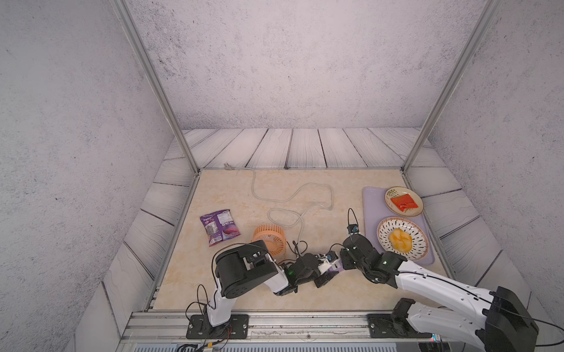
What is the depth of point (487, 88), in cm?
75.3
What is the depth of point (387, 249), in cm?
91.0
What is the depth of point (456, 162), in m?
0.902
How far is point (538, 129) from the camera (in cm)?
60.1
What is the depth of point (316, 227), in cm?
100.5
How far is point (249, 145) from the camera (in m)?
1.152
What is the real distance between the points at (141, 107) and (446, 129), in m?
1.233
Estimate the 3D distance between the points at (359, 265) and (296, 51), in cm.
78.0
